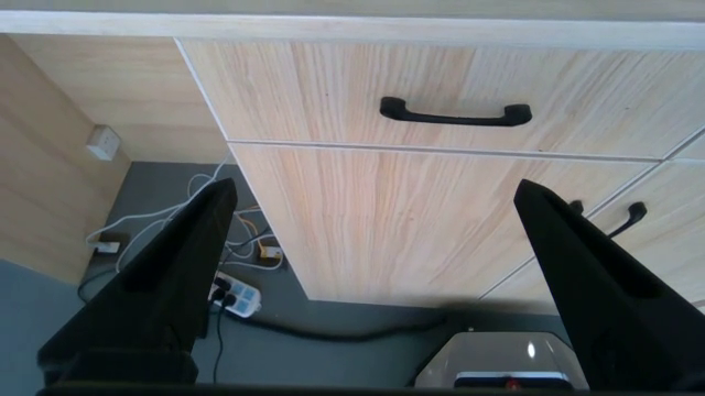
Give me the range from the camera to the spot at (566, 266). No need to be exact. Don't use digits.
Ten centimetres

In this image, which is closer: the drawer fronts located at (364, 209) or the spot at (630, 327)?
The spot at (630, 327)

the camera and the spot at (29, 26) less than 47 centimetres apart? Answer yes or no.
Yes

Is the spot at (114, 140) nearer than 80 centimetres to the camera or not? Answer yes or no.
No

